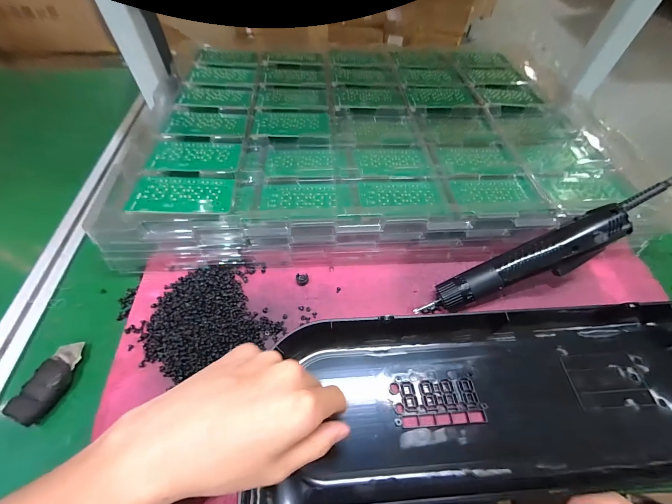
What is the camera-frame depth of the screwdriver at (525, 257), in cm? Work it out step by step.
Edge pixels: (414, 313), (626, 212)
Physical size across the view ≈ 25.0 cm
Size in pixels = √((626 - 414)² + (313 - 212)²) = 235 px
Focal length ≈ 300 px
Depth = focal length × physical size / size in pixels = 300 × 25.0 / 235 = 31.9 cm
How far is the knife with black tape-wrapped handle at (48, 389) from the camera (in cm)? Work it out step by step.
Edge pixels: (85, 342), (15, 422)
Physical size across the view ≈ 10.1 cm
Size in pixels = √((85 - 15)² + (422 - 342)²) = 106 px
Depth = focal length × physical size / size in pixels = 300 × 10.1 / 106 = 28.6 cm
